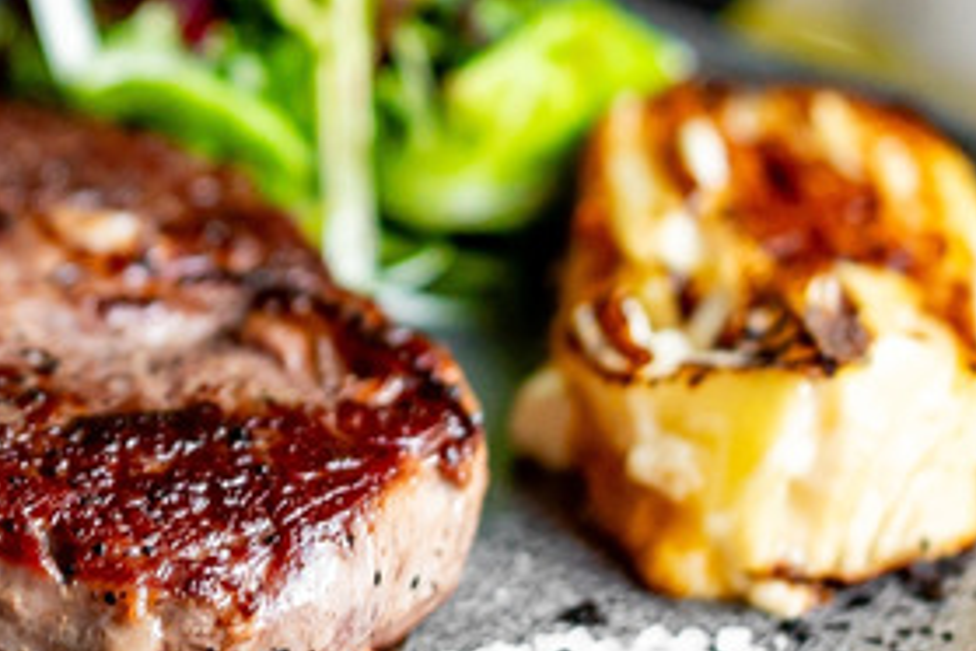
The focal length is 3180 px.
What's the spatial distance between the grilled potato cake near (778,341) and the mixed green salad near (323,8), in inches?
Around 5.4 inches
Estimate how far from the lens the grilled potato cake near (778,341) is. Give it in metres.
Around 0.428 metres
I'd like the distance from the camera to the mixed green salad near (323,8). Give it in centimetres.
Around 54.0 centimetres
